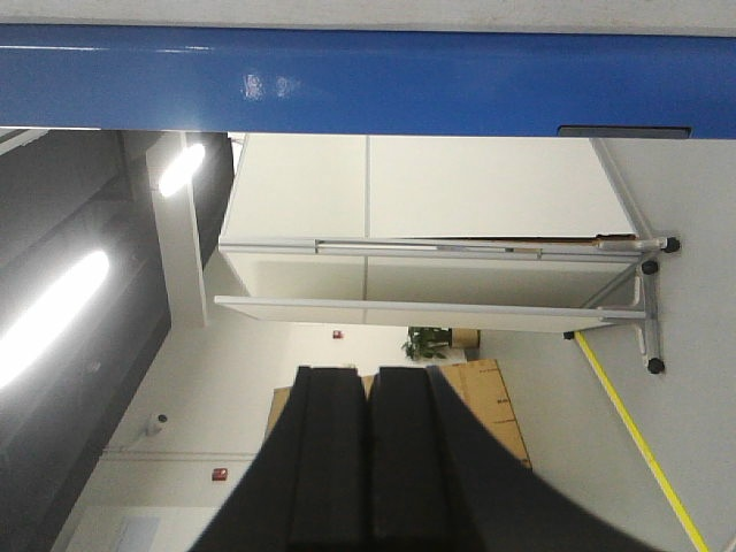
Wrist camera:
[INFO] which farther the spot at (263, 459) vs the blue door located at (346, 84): the blue door located at (346, 84)
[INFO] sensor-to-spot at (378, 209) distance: 7.2 ft
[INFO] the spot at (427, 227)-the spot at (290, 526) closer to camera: the spot at (290, 526)
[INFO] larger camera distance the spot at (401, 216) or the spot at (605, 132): the spot at (401, 216)
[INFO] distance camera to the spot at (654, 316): 6.9 ft
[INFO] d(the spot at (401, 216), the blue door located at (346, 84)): 5.9 ft
